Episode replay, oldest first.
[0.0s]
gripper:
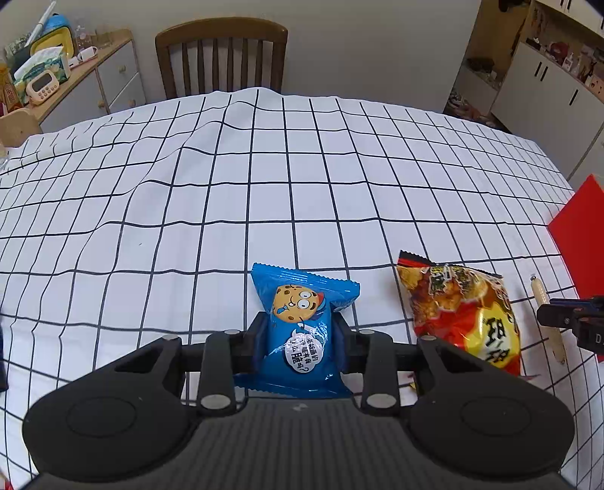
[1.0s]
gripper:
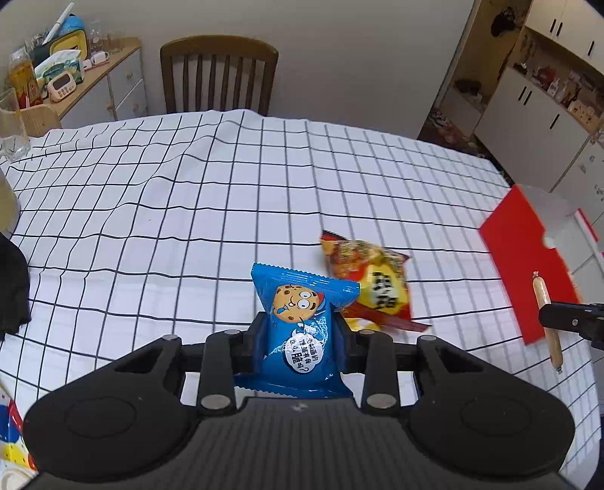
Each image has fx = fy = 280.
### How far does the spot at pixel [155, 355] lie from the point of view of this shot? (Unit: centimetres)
Around 8.2 cm.

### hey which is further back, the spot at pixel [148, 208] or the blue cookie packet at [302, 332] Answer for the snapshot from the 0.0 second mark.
The spot at pixel [148, 208].

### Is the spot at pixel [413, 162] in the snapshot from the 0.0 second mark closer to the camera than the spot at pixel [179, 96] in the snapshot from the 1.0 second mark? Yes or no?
Yes.

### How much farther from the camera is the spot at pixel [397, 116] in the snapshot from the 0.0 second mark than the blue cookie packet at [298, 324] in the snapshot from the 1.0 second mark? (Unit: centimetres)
23.0 cm.

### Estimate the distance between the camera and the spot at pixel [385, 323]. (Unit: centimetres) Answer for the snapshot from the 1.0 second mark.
Around 23.9 cm.

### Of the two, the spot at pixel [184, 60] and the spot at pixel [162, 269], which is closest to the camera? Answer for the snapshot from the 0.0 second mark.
The spot at pixel [162, 269].

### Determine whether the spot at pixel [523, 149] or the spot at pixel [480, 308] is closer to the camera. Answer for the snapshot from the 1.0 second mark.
The spot at pixel [480, 308].

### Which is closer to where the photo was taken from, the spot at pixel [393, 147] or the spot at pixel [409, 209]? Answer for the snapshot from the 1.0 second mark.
The spot at pixel [409, 209].

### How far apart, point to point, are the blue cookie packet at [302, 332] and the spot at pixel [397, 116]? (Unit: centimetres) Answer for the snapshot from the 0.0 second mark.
Around 35.7 cm.

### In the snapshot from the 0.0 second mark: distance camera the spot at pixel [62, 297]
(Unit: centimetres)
Around 17.2 cm.

